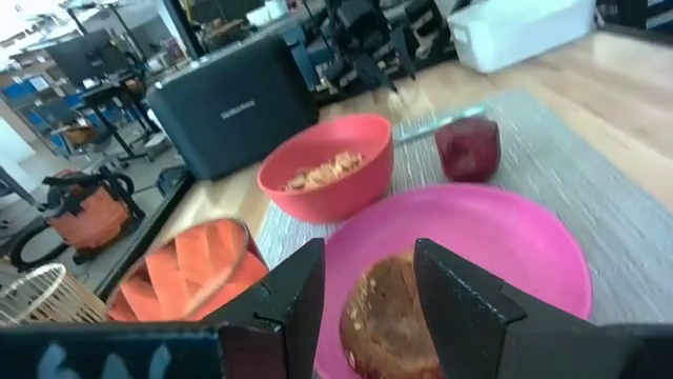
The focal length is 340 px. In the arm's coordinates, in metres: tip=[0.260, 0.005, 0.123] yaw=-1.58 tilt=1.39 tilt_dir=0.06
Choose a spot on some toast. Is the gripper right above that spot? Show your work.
Toast: at (389, 316)
Spot straight below the gripper: below the picture
Offset right in the picture ≈ -0.020 m
Offset up in the picture ≈ 0.069 m
Picture right, in the arm's axes = (cos(yaw), sin(yaw)) = (cos(-1.58), sin(-1.58)) = (-0.009, -1.000)
Picture up, in the arm's axes = (-sin(yaw), cos(yaw)) = (1.000, -0.009)
Move = offset right · picture right + offset up · picture up = -0.020 · (-0.009, -1.000) + 0.069 · (1.000, -0.009) = (0.069, 0.019) m
Goal = tip + move = (0.260, 0.005) + (0.069, 0.019) = (0.329, 0.024) m
Distance to move = √(0.069² + 0.019²) = 0.072 m
Lined up (within 0.02 m)? 0.072 ≥ 0.02, so no
